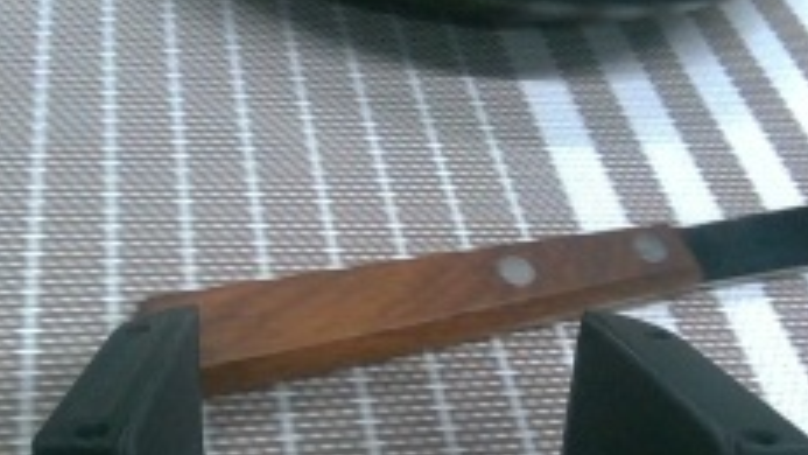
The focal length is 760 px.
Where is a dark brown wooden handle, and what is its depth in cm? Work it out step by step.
Position in the image: (295, 327)
Opposite edges: (417, 260), (429, 347)
Apparent size = sqrt((429 - 417)^2 + (347 - 260)^2) = 88 px
Actual size ≈ 1.5 cm
Depth = focal length * actual size / apparent size = 760 * 1.5 / 88 = 13.0 cm
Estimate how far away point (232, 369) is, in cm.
11.6
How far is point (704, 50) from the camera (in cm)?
18.5
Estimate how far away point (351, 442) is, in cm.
11.6
